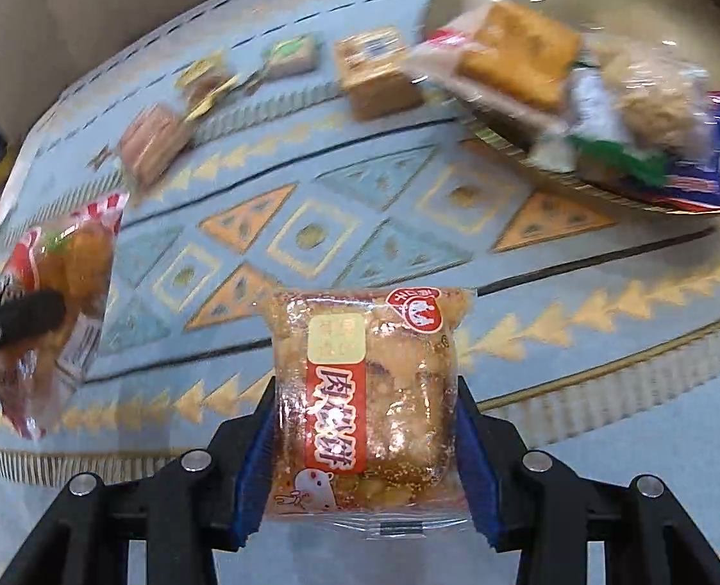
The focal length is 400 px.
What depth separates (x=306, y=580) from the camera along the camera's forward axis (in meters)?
0.171

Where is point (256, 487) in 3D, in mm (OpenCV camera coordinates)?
(-23, 43, 79)

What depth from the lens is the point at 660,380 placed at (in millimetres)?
160

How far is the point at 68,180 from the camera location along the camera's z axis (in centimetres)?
36.0

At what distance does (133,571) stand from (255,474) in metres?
0.230

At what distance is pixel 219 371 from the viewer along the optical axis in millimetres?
230

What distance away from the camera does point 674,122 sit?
138 millimetres

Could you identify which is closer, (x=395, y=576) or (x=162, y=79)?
(x=395, y=576)

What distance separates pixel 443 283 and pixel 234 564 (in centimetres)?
20.4

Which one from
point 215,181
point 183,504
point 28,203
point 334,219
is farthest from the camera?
point 28,203

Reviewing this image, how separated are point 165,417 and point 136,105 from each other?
0.364 meters

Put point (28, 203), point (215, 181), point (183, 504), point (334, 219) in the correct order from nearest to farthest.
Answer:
point (183, 504), point (334, 219), point (215, 181), point (28, 203)

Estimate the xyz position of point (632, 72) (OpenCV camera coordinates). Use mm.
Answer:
(146, -118, 150)

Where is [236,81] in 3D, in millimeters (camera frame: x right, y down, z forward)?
(-109, -185, 302)

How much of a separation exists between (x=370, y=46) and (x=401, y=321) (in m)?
0.243

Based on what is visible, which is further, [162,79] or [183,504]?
[162,79]

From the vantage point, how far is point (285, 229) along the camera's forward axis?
0.842ft

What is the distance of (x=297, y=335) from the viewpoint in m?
0.107

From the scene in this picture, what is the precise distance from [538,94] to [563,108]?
0.052 ft

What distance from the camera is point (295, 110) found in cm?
29.6

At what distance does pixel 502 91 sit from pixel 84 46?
63.3cm

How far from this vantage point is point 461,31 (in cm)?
18.9

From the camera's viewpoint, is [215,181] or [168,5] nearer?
[215,181]
